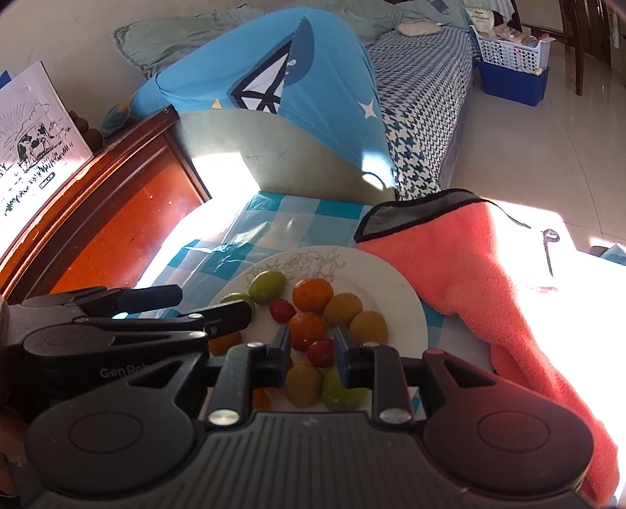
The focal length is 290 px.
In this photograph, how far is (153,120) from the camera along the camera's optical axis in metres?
0.348

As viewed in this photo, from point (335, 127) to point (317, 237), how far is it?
12.2 cm

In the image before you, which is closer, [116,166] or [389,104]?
[116,166]

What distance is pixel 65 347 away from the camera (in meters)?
0.086

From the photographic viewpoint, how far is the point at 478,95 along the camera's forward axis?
1.221 meters

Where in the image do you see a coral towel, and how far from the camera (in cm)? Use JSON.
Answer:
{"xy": [470, 266], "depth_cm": 20.1}

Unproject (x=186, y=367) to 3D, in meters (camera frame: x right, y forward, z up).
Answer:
(-0.036, 0.076, -0.031)

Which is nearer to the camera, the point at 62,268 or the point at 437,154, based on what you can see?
the point at 62,268

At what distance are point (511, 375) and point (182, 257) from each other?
1.318ft

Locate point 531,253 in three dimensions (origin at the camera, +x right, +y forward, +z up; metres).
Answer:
(0.176, 0.181, 0.007)

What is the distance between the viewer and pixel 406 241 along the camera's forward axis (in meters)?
0.256

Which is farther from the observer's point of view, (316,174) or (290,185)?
(290,185)

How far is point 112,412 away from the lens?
4.9cm

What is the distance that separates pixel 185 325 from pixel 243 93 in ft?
0.910

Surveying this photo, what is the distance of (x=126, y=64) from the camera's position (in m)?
0.495

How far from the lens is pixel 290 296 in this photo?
26.8 cm

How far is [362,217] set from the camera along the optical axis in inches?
12.69

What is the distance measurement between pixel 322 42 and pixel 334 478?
0.301 meters
